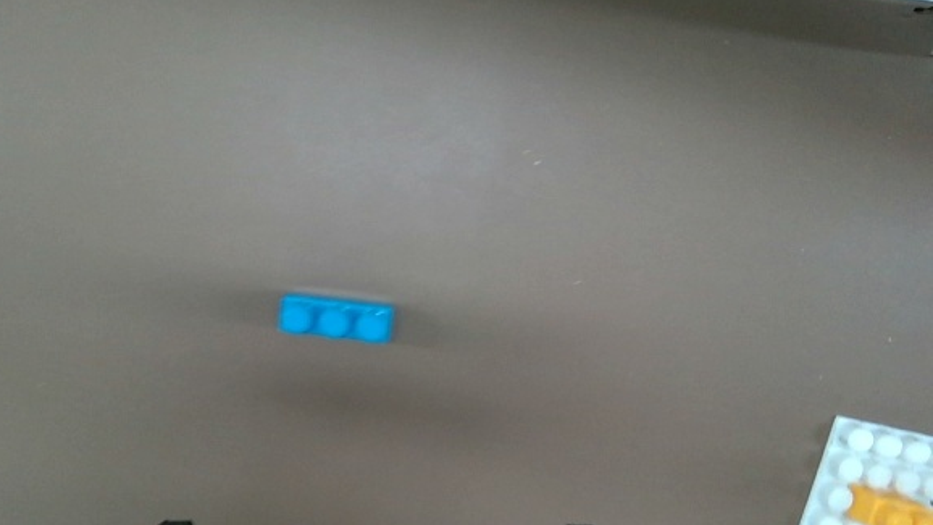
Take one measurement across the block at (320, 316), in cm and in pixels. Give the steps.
Physical span ≈ 9.5 cm
Endpoints: (281, 312), (392, 324)
Apparent span = √((392 - 281)² + (324 - 312)²) = 112 px
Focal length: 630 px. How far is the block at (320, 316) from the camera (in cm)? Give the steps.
Depth = focal length · physical span / apparent span = 630 · 9.5 / 112 = 53.4 cm
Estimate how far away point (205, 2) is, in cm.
53.5
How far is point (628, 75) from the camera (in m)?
0.564
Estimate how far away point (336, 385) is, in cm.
59.2
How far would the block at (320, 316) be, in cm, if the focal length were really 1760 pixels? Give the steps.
Depth = focal length · physical span / apparent span = 1760 · 9.5 / 112 = 149.3 cm
